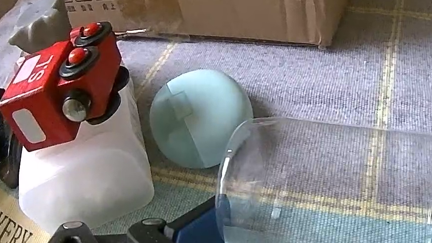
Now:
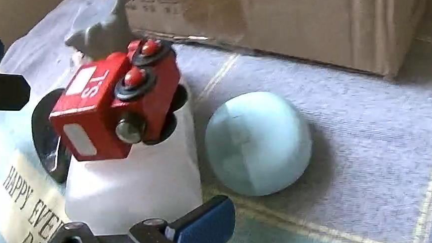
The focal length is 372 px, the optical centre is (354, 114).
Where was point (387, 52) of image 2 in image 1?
[318, 22]
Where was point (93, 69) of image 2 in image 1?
[37, 57]
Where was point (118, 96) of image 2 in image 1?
[63, 75]
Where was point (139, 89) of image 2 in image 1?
[83, 65]
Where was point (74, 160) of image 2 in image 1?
[25, 152]
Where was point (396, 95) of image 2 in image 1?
[331, 62]
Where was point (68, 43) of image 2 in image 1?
[12, 42]
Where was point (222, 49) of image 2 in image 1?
[160, 39]
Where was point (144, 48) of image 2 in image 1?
[85, 31]
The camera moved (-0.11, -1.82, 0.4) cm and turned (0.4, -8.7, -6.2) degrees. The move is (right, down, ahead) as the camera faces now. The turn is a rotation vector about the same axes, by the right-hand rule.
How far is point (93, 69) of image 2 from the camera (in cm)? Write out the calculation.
Match in image 1: (37, 57)
Lens distortion: too large to triangulate
Estimated depth ~ 13.1 cm
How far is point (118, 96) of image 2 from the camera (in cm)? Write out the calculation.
Match in image 1: (63, 75)
Lens distortion: too large to triangulate
Estimated depth ~ 12.0 cm
